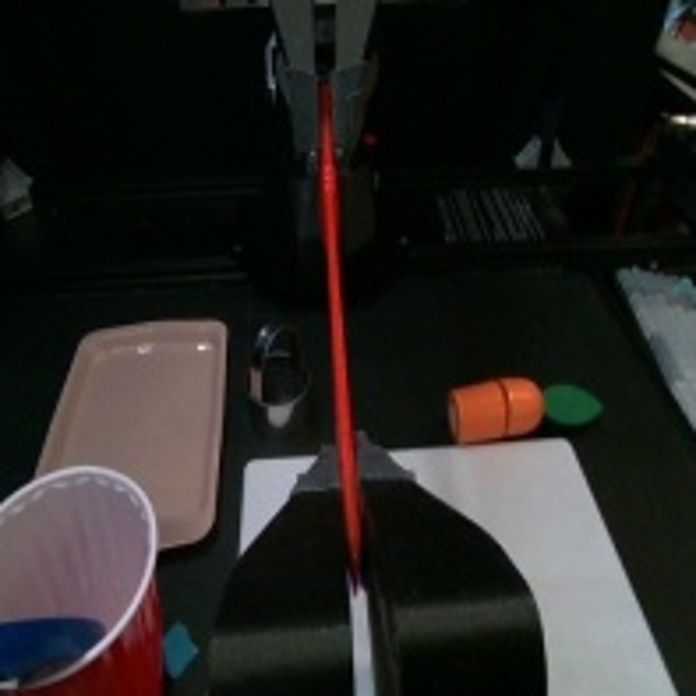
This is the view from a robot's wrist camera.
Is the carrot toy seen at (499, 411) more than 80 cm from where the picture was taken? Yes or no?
No.
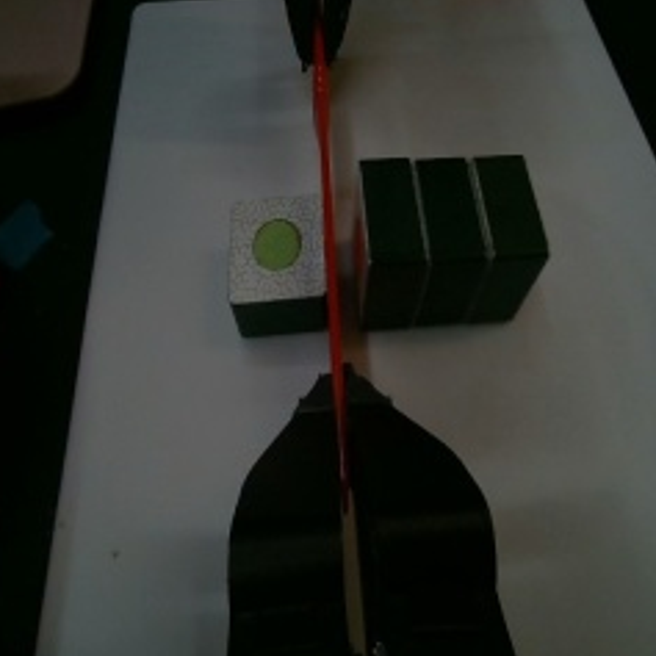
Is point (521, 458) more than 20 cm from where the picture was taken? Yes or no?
No.
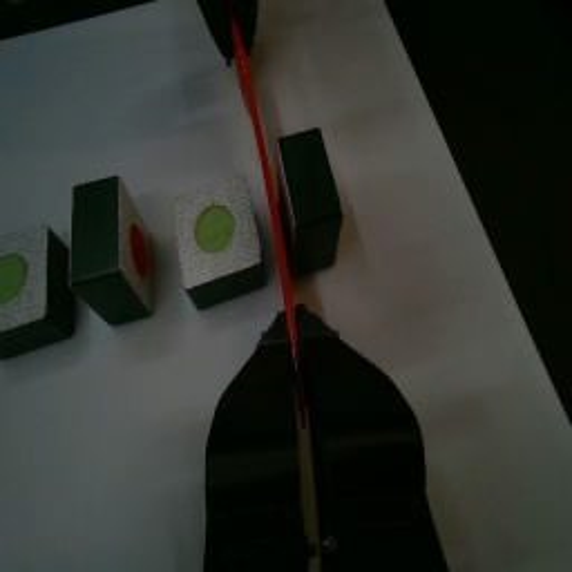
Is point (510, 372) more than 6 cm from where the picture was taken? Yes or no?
Yes.
